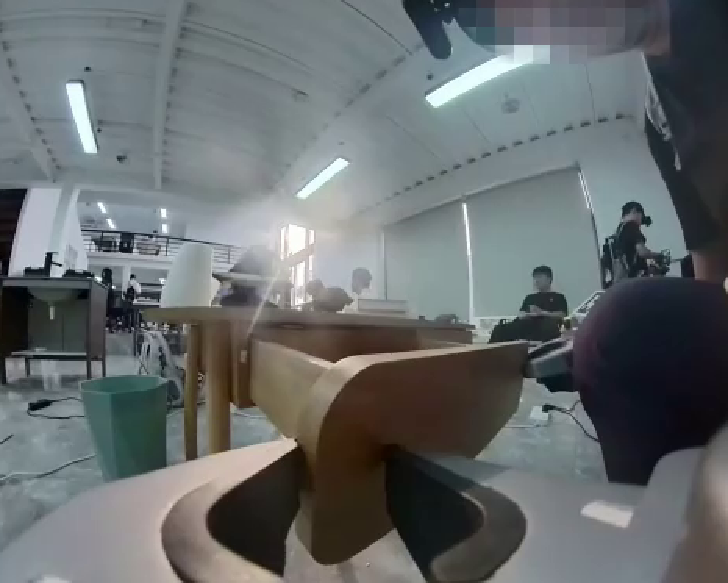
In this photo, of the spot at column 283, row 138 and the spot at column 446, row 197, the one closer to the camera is the spot at column 283, row 138.
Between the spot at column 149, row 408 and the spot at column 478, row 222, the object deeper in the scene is the spot at column 478, row 222.
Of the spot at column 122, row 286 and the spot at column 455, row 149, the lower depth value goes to the spot at column 455, row 149.
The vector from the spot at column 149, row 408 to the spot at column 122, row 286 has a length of 909cm.
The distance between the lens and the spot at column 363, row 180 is 398cm.
